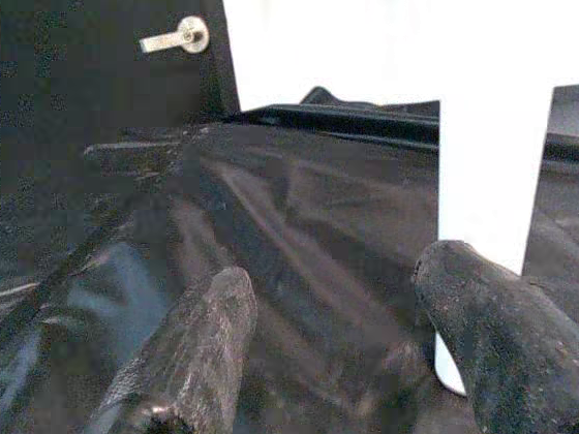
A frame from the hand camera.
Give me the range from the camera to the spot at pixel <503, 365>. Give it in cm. Seen from the camera, the spot at pixel <503, 365> lies at a depth of 6.6 cm.
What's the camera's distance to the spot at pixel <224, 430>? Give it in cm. In this image, the depth of the spot at pixel <224, 430> is roughly 7.4 cm.
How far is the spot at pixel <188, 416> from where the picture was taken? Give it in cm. The depth of the spot at pixel <188, 416> is 6.0 cm.
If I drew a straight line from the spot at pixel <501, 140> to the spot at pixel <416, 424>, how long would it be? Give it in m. The vector from the spot at pixel <501, 140> to the spot at pixel <416, 424> has a length of 0.090 m.
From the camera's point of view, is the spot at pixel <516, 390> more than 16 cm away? no
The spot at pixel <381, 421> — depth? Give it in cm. The distance from the camera to the spot at pixel <381, 421> is 13.2 cm.
